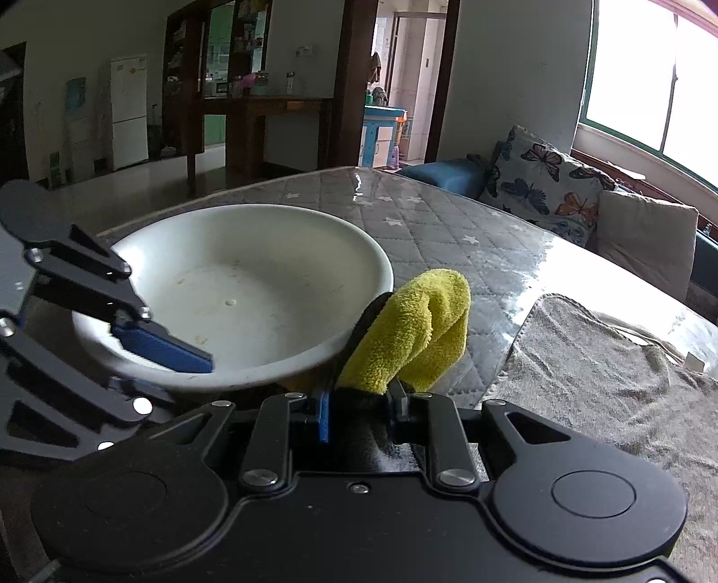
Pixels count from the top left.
Query: Find which of the folded yellow cloth at <413, 327> and point <206, 210> lies farther from the camera.
Result: It would be point <206, 210>.
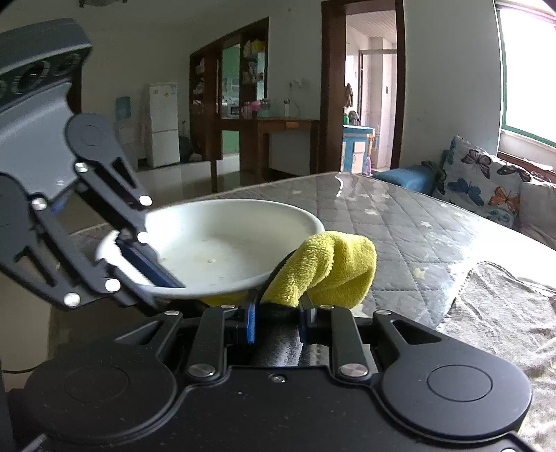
Query: Find which of point <240, 164> and the yellow cloth at <330, 268> lies farther from the camera.
Result: It would be point <240, 164>.
